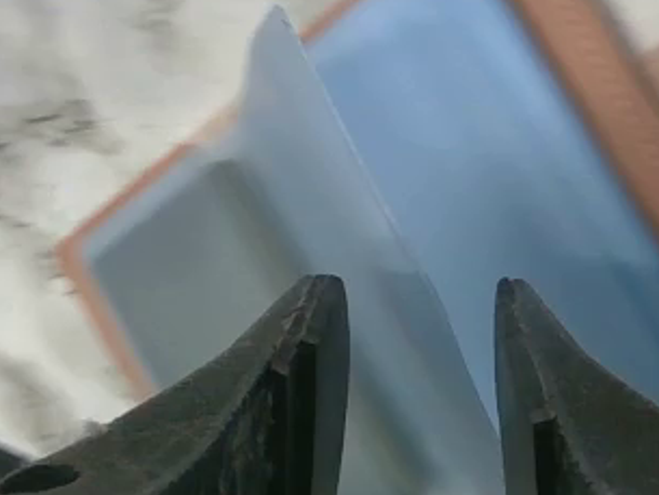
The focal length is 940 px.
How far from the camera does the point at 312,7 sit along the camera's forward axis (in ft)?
0.63

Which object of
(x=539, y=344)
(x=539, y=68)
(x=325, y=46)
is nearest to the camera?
(x=539, y=344)

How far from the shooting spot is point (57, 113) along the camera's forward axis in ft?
0.82

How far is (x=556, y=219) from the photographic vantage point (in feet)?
0.55

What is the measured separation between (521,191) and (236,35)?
75 millimetres

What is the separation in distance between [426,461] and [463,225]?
5.6cm

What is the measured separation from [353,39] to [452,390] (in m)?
0.07

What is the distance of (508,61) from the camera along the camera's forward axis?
16.6 cm

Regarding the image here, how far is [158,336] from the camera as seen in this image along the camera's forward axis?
242 millimetres

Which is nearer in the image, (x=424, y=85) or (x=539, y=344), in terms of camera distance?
(x=539, y=344)

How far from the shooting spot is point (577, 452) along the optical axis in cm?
7.8

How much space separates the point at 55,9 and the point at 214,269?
7.7cm

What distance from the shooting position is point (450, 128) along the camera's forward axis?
17.7 cm

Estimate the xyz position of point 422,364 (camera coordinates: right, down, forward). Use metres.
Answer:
(0.020, 0.024, 0.198)

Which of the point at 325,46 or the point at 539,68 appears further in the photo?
the point at 325,46

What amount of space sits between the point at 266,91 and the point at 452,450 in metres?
0.09

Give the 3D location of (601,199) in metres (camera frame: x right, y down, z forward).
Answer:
(0.049, -0.008, 0.163)

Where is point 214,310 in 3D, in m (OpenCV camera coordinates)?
(-0.026, 0.014, 0.228)

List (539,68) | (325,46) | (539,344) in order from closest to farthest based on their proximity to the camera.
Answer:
(539,344) → (539,68) → (325,46)

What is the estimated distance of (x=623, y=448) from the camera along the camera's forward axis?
3.10 inches

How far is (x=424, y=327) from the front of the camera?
0.636ft

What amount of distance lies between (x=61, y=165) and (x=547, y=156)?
14.1 centimetres
